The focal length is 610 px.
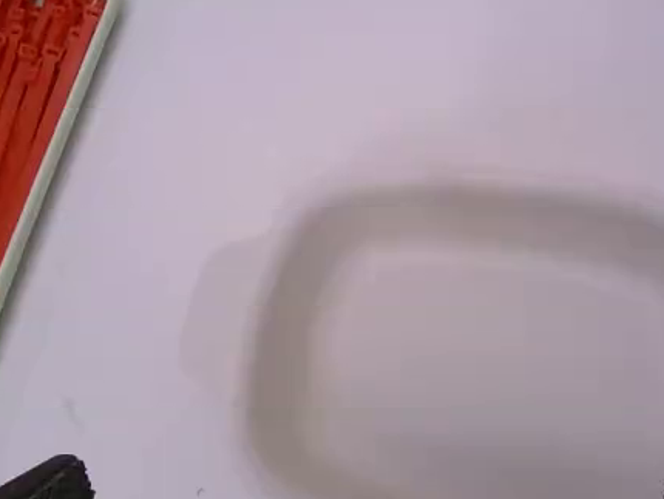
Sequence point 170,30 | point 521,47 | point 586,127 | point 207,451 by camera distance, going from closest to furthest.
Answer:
1. point 207,451
2. point 586,127
3. point 521,47
4. point 170,30

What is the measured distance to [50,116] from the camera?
1.116ft

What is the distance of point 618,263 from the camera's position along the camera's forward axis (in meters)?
0.245

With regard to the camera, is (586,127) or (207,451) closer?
(207,451)

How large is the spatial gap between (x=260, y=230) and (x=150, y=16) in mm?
166

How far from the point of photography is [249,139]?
1.052 feet

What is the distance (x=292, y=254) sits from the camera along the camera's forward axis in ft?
0.818

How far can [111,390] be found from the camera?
11.12 inches

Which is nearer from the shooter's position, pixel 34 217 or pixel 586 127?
pixel 586 127

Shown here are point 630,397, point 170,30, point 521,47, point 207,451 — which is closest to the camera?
point 630,397

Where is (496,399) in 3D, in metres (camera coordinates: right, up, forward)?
(0.067, -0.061, 0.242)

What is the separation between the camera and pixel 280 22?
0.348 m

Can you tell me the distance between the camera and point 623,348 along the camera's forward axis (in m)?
0.238

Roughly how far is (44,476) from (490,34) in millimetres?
297

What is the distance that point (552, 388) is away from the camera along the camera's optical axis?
0.782 feet

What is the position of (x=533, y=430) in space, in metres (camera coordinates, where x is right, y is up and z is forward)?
(0.080, -0.072, 0.234)

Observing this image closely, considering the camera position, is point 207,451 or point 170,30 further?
point 170,30

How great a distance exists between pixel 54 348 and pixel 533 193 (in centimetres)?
23.2

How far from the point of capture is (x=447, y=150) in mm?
293

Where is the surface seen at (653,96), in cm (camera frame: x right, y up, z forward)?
(15.5, 7.4, 28.0)

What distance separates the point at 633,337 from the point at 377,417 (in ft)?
0.362

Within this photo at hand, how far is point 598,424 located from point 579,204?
3.43 inches

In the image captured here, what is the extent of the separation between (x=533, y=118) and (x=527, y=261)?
7.7 centimetres
